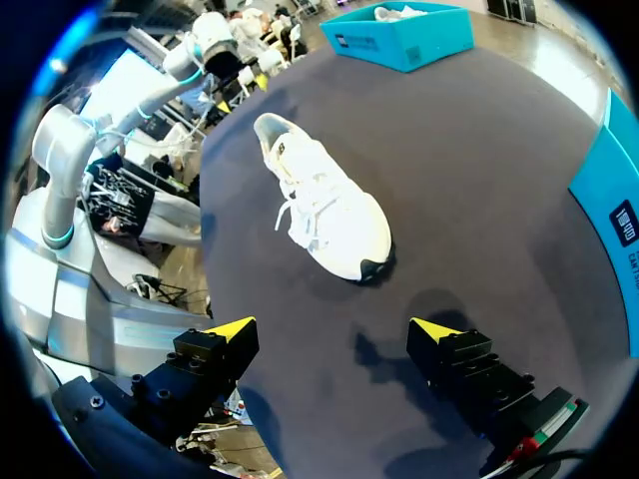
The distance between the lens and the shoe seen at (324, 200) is 8.8 inches.
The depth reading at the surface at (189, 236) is 61.5 inches.
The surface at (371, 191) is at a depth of 11.5 inches.
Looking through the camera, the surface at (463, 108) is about 10.2 inches away.
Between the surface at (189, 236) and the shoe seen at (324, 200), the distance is 73.1 inches.
